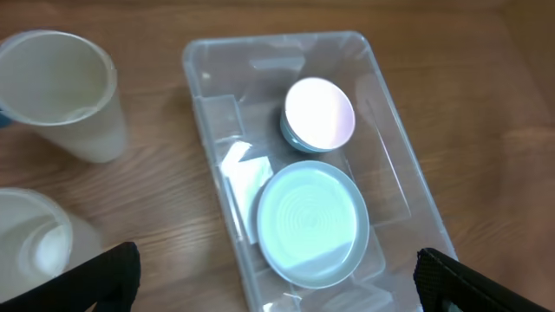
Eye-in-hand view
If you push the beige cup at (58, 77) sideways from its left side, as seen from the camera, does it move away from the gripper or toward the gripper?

toward the gripper

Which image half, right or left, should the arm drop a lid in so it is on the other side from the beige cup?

right

